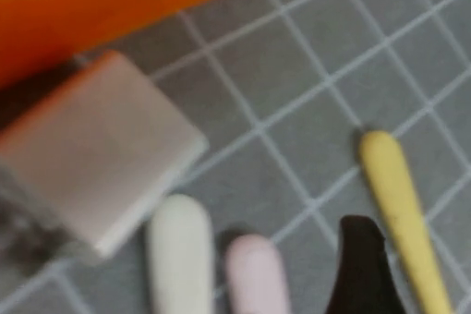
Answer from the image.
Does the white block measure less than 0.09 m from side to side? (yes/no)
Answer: yes
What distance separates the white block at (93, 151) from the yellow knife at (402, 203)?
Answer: 0.167 m
